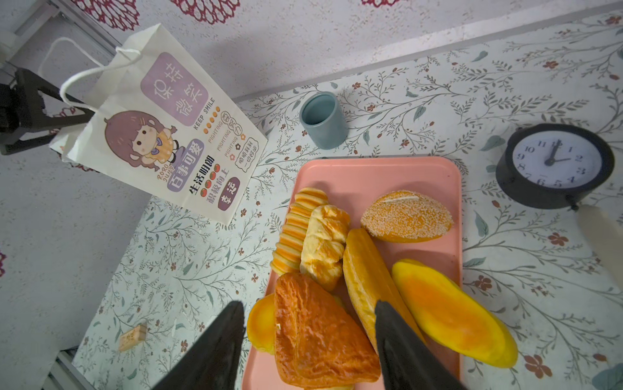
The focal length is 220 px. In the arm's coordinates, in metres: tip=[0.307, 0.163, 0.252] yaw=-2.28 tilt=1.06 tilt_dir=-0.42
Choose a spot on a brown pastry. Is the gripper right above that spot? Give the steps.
Brown pastry: pixel (325, 355)
Where the gripper would land: (390, 319)
Offset right in the picture ≈ -0.057 m
Offset up in the picture ≈ -0.030 m
Picture right, in the arm's axes = (cos(yaw), sin(yaw)) = (cos(-2.28), sin(-2.28)) = (-0.651, -0.759)
Picture up, in the arm's axes = (-sin(yaw), cos(yaw)) = (0.759, -0.651)
Move = offset right × picture right + offset up × picture up = -0.057 × (-0.651, -0.759) + (-0.030) × (0.759, -0.651) = (0.014, 0.063) m
Target = tip + move = (0.307, 0.163) + (0.014, 0.063) = (0.321, 0.226) m
Distance to move = √(0.014² + 0.063²) = 0.065 m
Lined up (within 0.02 m)? 0.065 ≥ 0.02, so no
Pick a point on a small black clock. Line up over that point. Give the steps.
Small black clock: pixel (556, 161)
Where the gripper would land: (390, 319)
Offset right in the picture ≈ 0.215 m
Offset up in the picture ≈ 0.145 m
Picture right, in the arm's axes = (cos(yaw), sin(yaw)) = (cos(-2.28), sin(-2.28)) = (-0.651, -0.759)
Picture up, in the arm's axes = (-sin(yaw), cos(yaw)) = (0.759, -0.651)
Move = offset right × picture right + offset up × picture up = 0.215 × (-0.651, -0.759) + 0.145 × (0.759, -0.651) = (-0.030, -0.258) m
Target = tip + move = (0.307, 0.163) + (-0.030, -0.258) = (0.277, -0.095) m
Distance to move = √((-0.030)² + (-0.258)²) = 0.260 m
Already lined up (within 0.02 m)? 0.260 ≥ 0.02, so no
